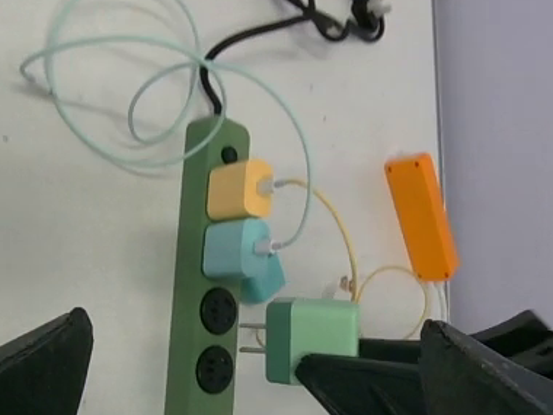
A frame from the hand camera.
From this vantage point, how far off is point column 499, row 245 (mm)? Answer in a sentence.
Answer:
From the lens, point column 499, row 245 is about 811 mm away.
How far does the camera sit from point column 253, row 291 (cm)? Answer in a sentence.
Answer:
In camera coordinates, point column 253, row 291 has a depth of 47.8 cm.
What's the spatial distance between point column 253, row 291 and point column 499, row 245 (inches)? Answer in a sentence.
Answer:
The segment joining point column 253, row 291 and point column 499, row 245 has a length of 18.7 in.
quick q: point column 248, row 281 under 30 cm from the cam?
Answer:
Nope.
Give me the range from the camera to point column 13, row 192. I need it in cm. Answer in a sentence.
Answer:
The camera is separated from point column 13, row 192 by 35.8 cm.
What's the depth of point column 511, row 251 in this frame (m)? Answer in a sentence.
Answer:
From where the picture was taken, point column 511, row 251 is about 0.799 m away.
